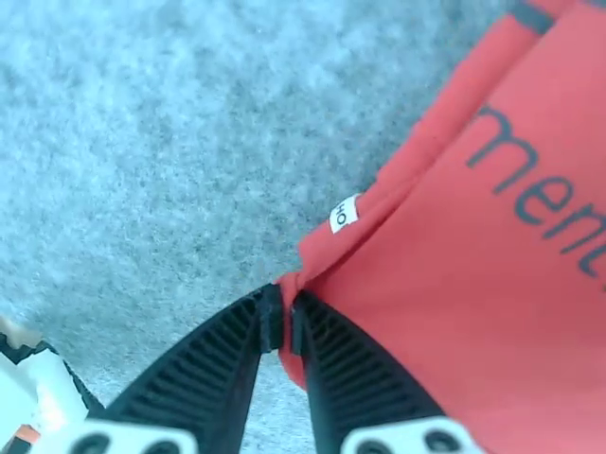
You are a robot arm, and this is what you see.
- Would you say the spot at pixel (x=592, y=145) is behind the red shirt at (x=473, y=284), depth-wise, from the camera's view?
- No
- How much distance lies between the small white tag at (x=345, y=213) and the red shirt at (x=473, y=284), point to point? Tell me briefly.
- Estimated: 5 centimeters.
- How long would a straight line from the spot at pixel (x=98, y=38) to the spot at pixel (x=311, y=243) be? Tell me briefly.
- approx 10 centimeters
- What depth would a depth sensor at the camera report for the spot at pixel (x=311, y=243)? Answer in a sentence.
- Its depth is about 14 centimeters.
